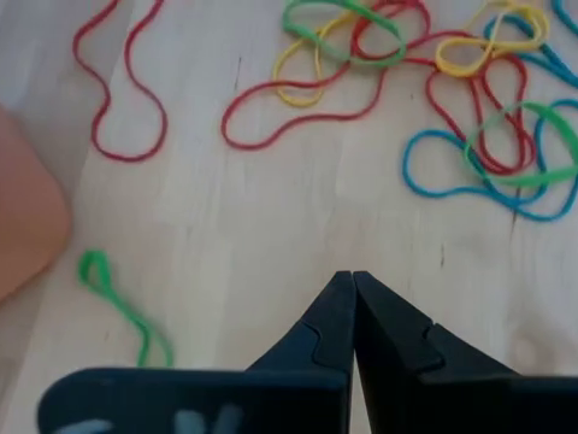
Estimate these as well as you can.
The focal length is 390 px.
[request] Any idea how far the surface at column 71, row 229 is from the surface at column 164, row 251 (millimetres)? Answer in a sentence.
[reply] The distance is about 52 millimeters.
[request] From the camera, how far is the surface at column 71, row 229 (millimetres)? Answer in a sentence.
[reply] I'd say 212 millimeters.
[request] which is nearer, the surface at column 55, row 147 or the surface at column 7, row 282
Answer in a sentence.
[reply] It looks like the surface at column 7, row 282 is nearer.
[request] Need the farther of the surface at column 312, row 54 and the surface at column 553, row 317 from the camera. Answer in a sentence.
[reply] The surface at column 312, row 54, it's more distant.
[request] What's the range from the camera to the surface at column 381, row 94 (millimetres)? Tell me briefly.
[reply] Around 223 millimeters.
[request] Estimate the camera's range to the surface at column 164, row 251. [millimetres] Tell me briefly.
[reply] Somewhere near 207 millimeters.
